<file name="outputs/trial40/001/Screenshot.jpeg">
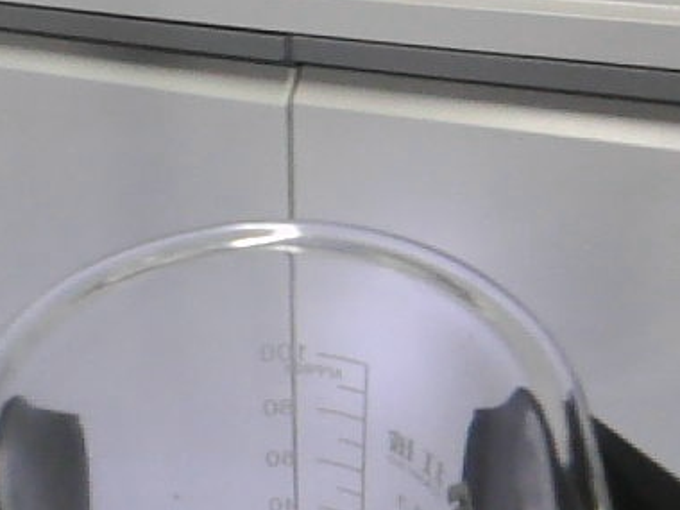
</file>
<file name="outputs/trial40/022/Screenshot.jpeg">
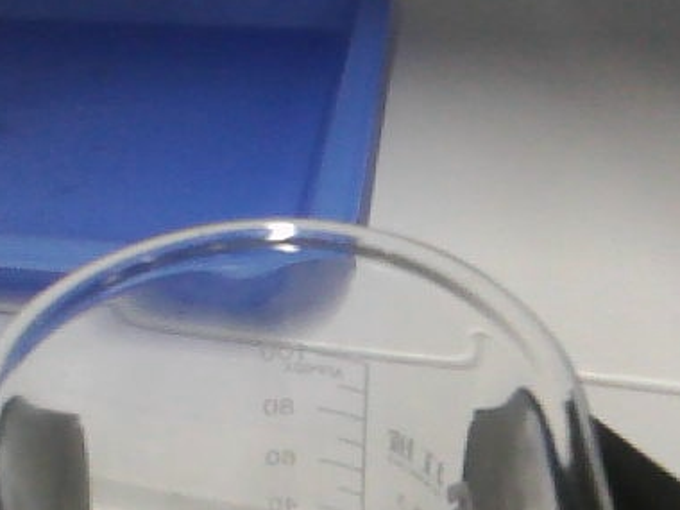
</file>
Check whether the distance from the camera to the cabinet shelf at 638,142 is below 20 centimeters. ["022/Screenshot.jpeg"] nope
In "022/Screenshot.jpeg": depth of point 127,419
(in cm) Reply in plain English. In camera coordinates, point 127,419 has a depth of 13.0 centimeters.
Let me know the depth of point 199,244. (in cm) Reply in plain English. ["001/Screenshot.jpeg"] The estimated depth of point 199,244 from the camera is 11.6 centimeters.
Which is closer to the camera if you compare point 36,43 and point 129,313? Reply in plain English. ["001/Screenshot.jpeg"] Point 36,43 and point 129,313 differ in depth, and the closer of them is point 129,313.
